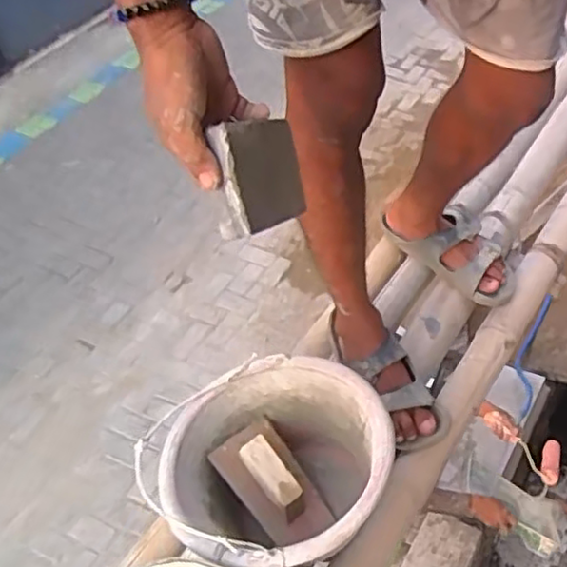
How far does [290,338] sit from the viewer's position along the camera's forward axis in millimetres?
2782

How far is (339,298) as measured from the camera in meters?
0.879

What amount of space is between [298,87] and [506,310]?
0.508 metres

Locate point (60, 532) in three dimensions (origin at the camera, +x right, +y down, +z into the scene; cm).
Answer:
(-74.4, 86.9, 240.5)

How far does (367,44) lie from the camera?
63.3 centimetres

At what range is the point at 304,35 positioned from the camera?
1.954 ft

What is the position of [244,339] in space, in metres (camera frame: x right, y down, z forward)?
(-0.138, 0.243, 2.849)

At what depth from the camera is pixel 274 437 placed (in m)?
0.823

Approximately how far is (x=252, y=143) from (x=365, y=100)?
17.7 centimetres

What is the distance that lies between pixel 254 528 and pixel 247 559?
0.547 ft

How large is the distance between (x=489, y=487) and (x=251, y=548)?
60.05 inches

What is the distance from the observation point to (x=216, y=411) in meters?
0.798

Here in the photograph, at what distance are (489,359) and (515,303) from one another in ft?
0.365

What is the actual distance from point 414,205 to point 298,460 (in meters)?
0.425

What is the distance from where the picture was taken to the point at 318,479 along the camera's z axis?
0.834 metres

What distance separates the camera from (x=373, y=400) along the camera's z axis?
729 millimetres

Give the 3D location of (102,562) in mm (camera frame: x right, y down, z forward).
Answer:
(-592, 955, 2327)

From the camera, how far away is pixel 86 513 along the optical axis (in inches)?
96.23
